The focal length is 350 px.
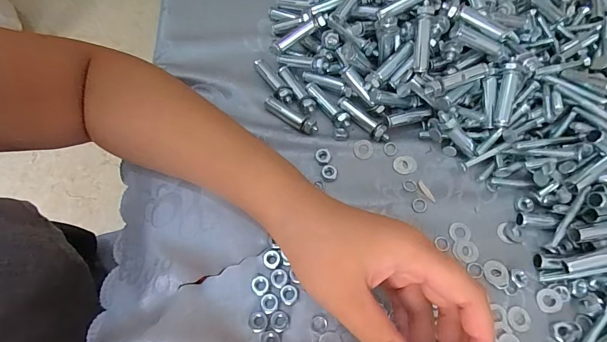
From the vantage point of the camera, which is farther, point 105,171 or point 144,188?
point 105,171

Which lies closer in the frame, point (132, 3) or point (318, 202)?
point (318, 202)

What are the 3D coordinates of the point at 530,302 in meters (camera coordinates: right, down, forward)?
(0.166, 0.096, 0.255)

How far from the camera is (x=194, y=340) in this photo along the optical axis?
238 mm

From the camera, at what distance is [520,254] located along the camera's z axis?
0.269m

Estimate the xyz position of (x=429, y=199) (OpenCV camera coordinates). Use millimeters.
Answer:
(102, 23, 284)

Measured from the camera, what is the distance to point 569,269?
24.6cm

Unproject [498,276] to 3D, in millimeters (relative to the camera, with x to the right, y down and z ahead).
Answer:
(145, 79, 261)

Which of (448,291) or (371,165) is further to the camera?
(371,165)

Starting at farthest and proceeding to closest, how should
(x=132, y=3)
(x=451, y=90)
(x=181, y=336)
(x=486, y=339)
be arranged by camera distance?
1. (x=132, y=3)
2. (x=451, y=90)
3. (x=181, y=336)
4. (x=486, y=339)

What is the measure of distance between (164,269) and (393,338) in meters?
0.167

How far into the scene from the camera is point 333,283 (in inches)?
7.45

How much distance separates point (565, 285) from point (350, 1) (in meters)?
0.277

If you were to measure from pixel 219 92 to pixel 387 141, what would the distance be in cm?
15.8

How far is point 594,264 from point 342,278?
0.191m

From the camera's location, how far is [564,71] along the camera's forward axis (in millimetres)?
293

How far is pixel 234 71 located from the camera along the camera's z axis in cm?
33.7

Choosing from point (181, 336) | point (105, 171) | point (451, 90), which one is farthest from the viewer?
point (105, 171)

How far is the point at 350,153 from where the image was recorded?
0.302 metres

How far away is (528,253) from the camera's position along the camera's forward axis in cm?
27.0

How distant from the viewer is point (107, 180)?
1106mm

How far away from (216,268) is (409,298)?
13.7cm

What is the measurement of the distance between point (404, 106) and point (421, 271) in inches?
7.01
